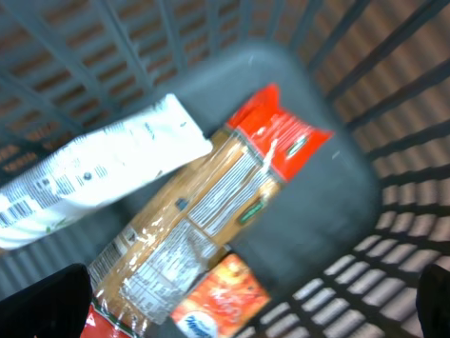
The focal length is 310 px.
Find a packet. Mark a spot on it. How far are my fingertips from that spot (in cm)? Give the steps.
Where the fingertips would meet: pixel (246, 281), depth ≈ 9.5 cm
Packet: pixel (220, 191), depth ≈ 26.5 cm
Ahead = object depth − fingertip depth = 26.5 − 9.5 = 17.0 cm
Right of the fingertips ≈ -2.4 cm
Down from the fingertips ≈ -1.7 cm
Distance = √(ahead² + right² + down²) = √(17.0² + (-2.4)² + (-1.7)²) = 17.3 cm
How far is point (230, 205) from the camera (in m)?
0.268
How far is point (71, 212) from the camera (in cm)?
25.2
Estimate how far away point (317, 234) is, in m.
0.308
